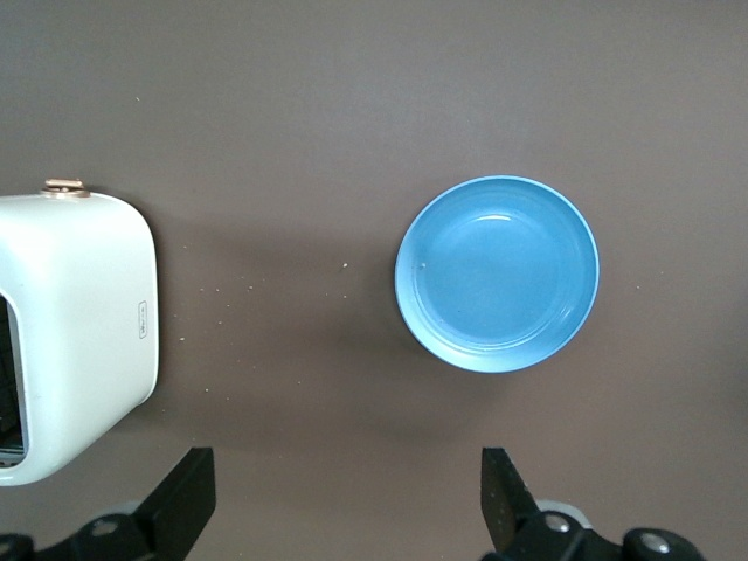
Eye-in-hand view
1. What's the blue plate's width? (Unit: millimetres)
198 mm
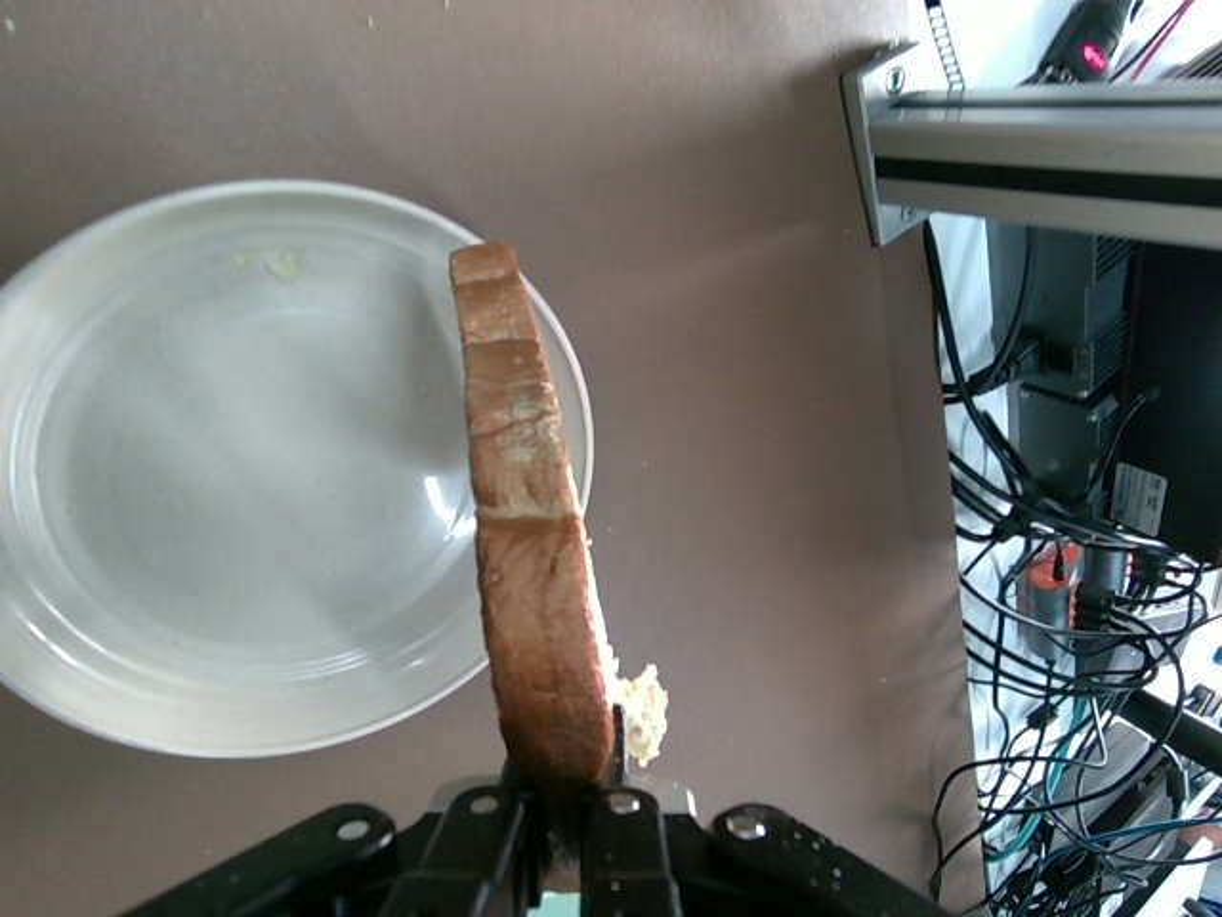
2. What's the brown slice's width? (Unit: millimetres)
16 mm
